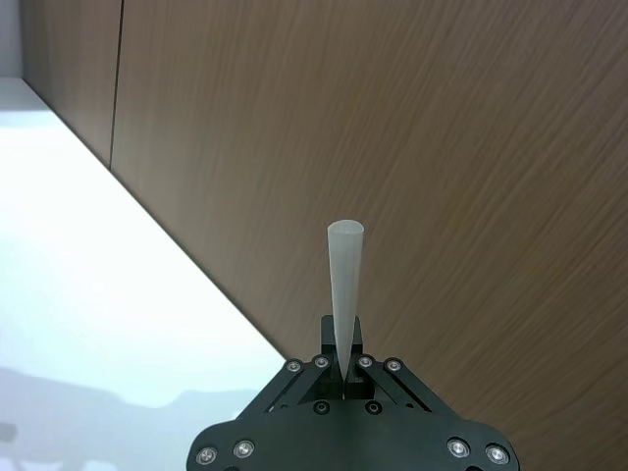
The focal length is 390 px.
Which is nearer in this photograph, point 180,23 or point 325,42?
point 325,42

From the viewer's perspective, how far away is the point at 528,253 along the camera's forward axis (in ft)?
0.848

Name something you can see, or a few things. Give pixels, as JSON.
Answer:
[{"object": "straw", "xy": [343, 285]}]

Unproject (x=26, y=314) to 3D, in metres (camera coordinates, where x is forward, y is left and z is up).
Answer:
(0.383, 0.290, -0.079)

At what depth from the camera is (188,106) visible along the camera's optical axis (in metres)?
0.454

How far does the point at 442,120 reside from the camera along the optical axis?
27.4 centimetres

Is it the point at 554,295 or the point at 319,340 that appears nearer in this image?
the point at 554,295

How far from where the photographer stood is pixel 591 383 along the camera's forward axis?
253mm

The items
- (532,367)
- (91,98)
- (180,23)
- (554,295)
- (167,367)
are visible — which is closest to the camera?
(554,295)

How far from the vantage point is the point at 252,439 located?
105 millimetres

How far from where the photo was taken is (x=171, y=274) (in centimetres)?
48.8

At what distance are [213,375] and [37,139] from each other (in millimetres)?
510

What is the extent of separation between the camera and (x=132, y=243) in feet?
1.662

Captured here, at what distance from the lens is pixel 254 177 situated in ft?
1.351

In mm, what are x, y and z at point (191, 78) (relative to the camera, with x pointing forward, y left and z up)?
(439, 142, 181)

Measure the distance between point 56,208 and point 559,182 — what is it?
0.571m

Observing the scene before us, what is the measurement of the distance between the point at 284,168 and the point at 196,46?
0.178m

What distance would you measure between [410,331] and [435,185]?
128 millimetres
